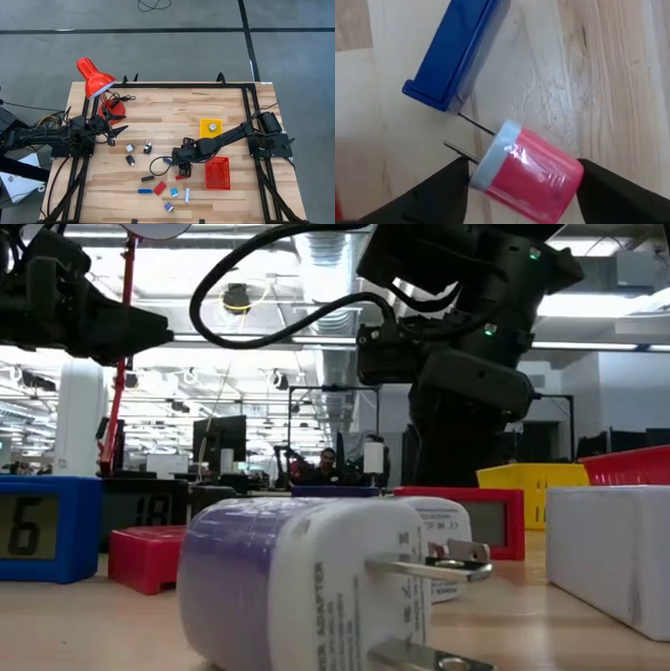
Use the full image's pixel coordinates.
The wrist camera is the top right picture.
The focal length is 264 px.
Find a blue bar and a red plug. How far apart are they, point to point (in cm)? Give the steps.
Blue bar: at (463, 44), depth ≈ 8.7 cm
Red plug: at (528, 174), depth ≈ 8.5 cm
Difference across the image ≈ 4.7 cm
Depth difference = 8.7 - 8.5 = 0.2 cm
Total distance = √(difference across the image² + depth difference²) = √(4.7² + 0.2²) = 4.7 cm
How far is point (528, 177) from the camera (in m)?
0.085
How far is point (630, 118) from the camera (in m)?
0.122
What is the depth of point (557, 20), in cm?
12.2
